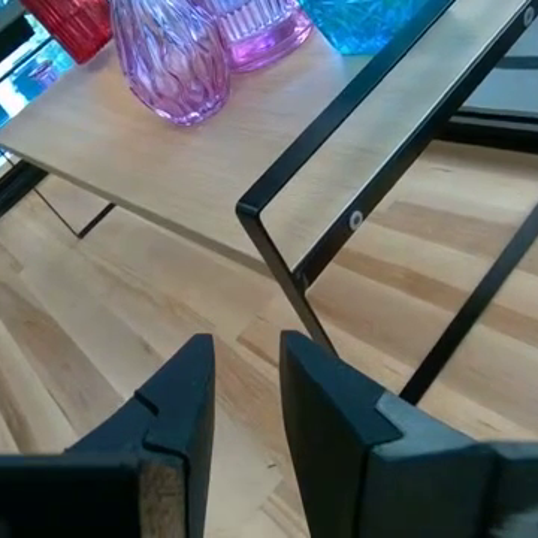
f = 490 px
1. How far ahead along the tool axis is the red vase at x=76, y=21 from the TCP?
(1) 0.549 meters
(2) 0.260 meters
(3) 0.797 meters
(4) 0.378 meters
4
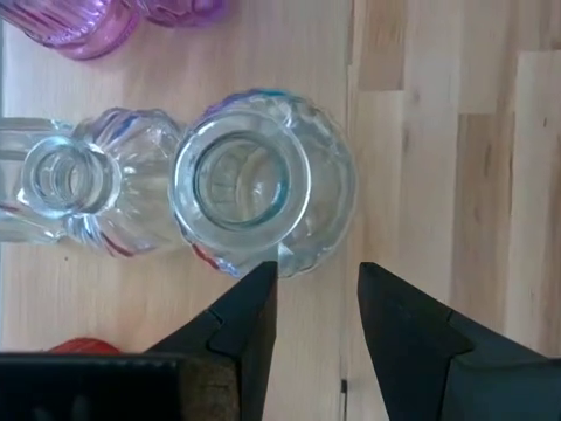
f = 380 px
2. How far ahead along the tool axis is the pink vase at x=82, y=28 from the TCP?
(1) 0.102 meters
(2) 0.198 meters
1
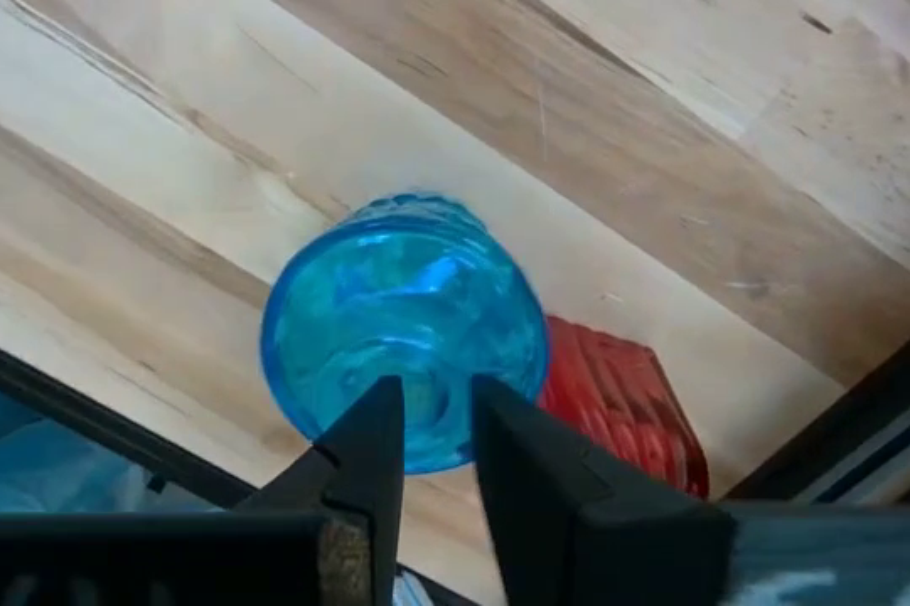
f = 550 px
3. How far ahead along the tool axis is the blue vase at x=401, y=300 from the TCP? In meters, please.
0.015 meters
